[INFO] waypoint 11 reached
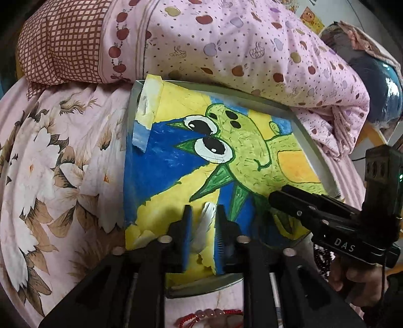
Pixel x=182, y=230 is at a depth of 8 centimeters.
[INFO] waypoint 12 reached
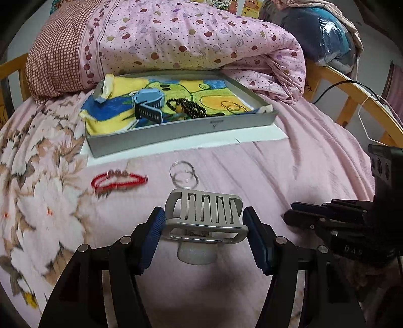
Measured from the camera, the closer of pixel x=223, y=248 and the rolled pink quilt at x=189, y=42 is pixel x=223, y=248.
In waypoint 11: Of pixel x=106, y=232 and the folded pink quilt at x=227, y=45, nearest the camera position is pixel x=106, y=232.
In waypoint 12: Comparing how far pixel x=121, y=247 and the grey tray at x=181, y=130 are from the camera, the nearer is pixel x=121, y=247.
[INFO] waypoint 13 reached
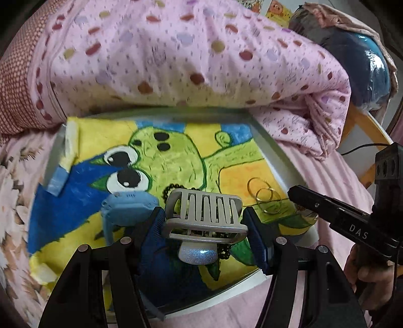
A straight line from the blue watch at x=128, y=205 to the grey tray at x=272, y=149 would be 25 centimeters long.
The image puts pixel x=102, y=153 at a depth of 18 centimeters.
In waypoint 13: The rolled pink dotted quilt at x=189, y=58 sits 14 centimeters from the camera.
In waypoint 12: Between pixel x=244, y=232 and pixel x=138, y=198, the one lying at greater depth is pixel x=138, y=198.
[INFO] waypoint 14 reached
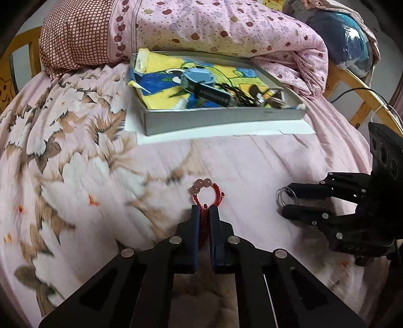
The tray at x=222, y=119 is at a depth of 19 centimeters.
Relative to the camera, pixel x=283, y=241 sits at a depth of 12 centimeters.
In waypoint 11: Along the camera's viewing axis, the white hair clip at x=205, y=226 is 14 centimeters out.
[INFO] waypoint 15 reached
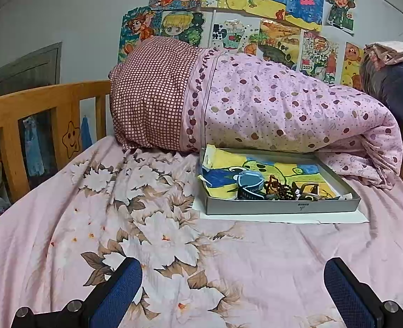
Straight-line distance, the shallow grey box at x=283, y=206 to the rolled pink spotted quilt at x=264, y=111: 26 centimeters.
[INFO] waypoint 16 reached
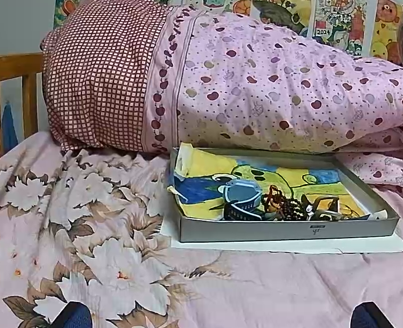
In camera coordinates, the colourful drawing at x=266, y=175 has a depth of 58 centimeters.
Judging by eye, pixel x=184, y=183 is 51 centimeters from the camera.
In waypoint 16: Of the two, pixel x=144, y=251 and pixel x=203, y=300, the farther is pixel x=144, y=251.
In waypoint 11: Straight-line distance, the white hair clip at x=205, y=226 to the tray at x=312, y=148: 30 centimeters.
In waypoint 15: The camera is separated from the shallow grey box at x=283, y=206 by 37 centimeters.
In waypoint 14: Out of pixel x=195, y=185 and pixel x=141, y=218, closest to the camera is pixel x=141, y=218.
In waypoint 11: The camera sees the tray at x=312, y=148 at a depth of 28 centimeters.
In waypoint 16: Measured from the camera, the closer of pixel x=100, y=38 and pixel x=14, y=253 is pixel x=14, y=253.
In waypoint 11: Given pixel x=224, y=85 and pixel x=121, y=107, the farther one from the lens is pixel x=224, y=85.
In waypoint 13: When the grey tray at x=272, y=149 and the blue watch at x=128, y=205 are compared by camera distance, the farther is the grey tray.
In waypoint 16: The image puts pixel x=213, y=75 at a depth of 57 centimeters.
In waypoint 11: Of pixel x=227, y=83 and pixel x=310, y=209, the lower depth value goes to pixel x=310, y=209.
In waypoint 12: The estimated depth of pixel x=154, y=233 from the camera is 8 centimeters.
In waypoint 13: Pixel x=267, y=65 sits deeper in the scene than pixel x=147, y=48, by 4 centimeters.
